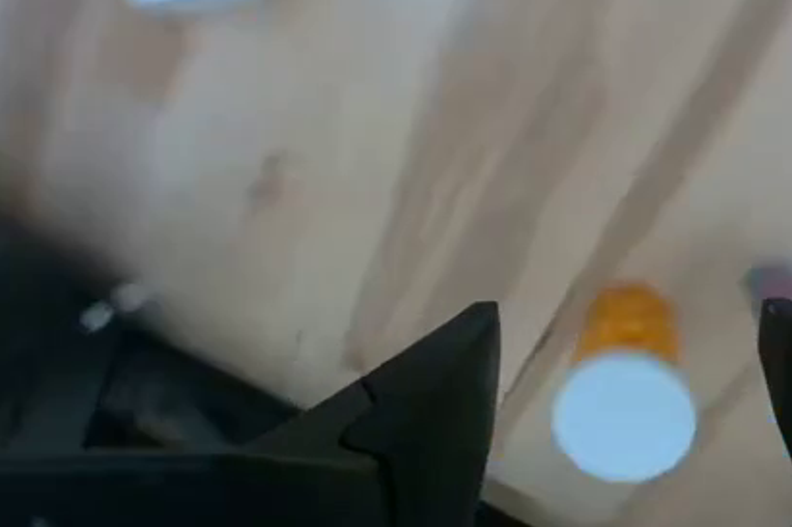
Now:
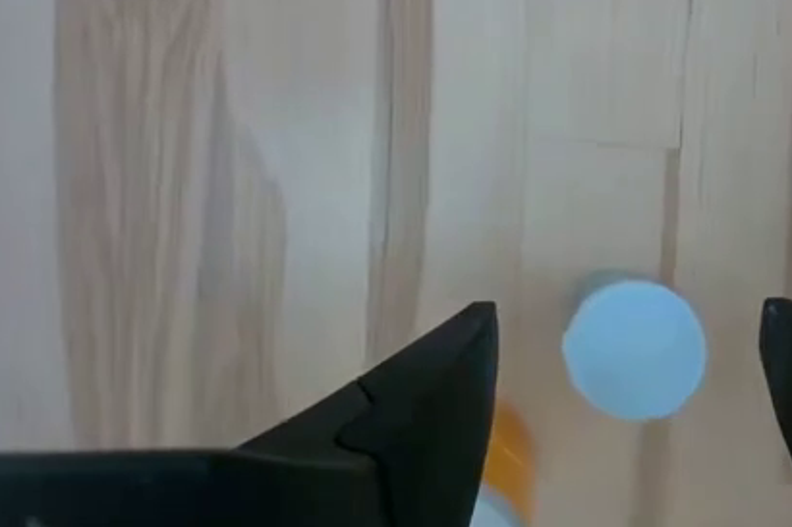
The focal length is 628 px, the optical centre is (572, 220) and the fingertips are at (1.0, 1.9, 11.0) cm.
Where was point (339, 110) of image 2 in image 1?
[671, 61]
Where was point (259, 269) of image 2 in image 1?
[557, 156]
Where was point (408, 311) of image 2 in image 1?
[627, 245]
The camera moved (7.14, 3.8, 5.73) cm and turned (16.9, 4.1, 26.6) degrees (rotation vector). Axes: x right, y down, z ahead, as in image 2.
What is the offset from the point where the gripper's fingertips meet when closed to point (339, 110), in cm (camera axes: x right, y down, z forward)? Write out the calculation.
Match in image 1: (671, 61)
Lens distortion: small
Without the rotation = (671, 61) rotated by (-16.9, -4.1, -26.6) degrees = (587, 228)
Disparity in x = 587 - 339 = 248 px
Pixels from centre = 587 - 572 = 15 px
Depth = (focal length * move right - pixels from centre * move ahead) / disparity = (628 * 7.14 - 15 * 5.73) / 248 = (4483.92 - 85.95) / 248 = 4397.97 / 248 = 17.7 cm
Right of the camera = (x - centre x) * depth / focal length = (339 - 572) * 17.7 / 628 = -6.6 cm
Down from the camera = (y - centre y) * depth / focal length = (110 - 220) * 17.7 / 628 = -3.1 cm
Offset = (right, down, depth) - fingertips = (-6.6, -3.1, 17.7) - (1.0, 1.9, 11.0) = (-7.6, -5.0, 6.7) cm
If I closed now, would that point be between the fingertips? no
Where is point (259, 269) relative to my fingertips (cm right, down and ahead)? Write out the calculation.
Match in image 1: (557, 156)
Lens distortion: small
Without the rotation = (557, 156) rotated by (-16.9, -4.1, -26.6) degrees = (528, 361)
Disparity in x = 528 - 259 = 269 px
Pixels from centre = 528 - 572 = -44 px
Depth = (focal length * move right - pixels from centre * move ahead) / disparity = (628 * 7.14 - (-44) * 5.73) / 269 = (4483.92 - (-252.12)) / 269 = 4736.04 / 269 = 17.6 cm
Right of the camera = (x - centre x) * depth / focal length = (259 - 572) * 17.6 / 628 = -8.8 cm
Down from the camera = (y - centre y) * depth / focal length = (269 - 220) * 17.6 / 628 = 1.4 cm
Offset = (right, down, depth) - fingertips = (-8.8, 1.4, 17.6) - (1.0, 1.9, 11.0) = (-9.8, -0.5, 6.6) cm
If I closed now, would that point be between the fingertips? no
